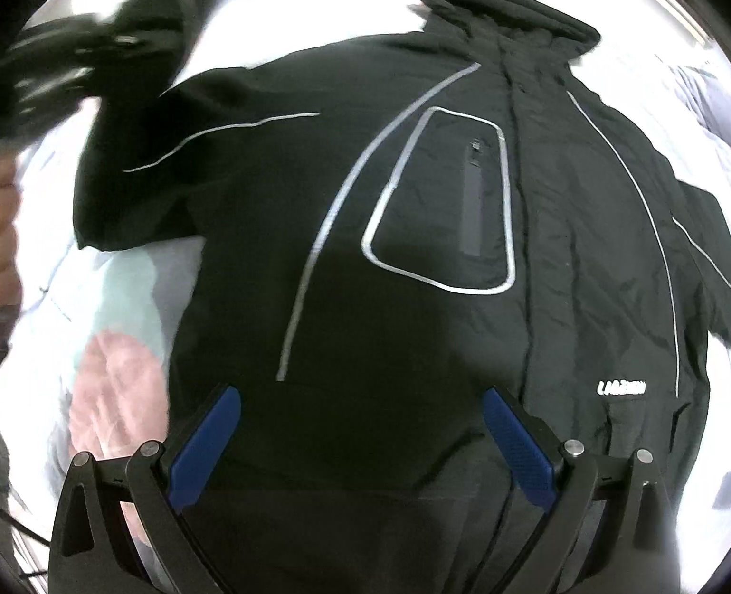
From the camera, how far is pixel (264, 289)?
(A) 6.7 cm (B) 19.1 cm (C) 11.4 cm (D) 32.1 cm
(B) 19.1 cm
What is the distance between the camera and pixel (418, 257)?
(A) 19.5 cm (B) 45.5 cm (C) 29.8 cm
(A) 19.5 cm
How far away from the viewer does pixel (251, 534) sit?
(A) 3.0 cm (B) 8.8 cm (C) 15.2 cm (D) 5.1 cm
(C) 15.2 cm
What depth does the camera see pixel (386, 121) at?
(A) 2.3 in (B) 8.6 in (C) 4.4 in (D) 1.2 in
(B) 8.6 in
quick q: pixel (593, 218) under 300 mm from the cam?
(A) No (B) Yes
(B) Yes
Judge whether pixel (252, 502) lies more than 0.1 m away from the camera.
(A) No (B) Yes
(B) Yes
